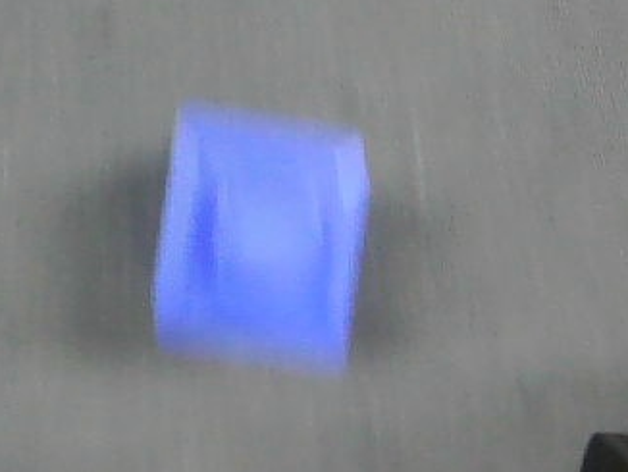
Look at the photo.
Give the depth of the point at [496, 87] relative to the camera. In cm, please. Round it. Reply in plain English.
About 30 cm.

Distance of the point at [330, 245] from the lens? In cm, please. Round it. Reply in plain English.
It's about 21 cm away.

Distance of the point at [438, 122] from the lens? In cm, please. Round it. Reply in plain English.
Approximately 30 cm.

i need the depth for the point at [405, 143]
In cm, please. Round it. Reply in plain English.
It's about 30 cm away.

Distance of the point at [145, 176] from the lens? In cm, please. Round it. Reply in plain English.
It's roughly 29 cm from the lens.

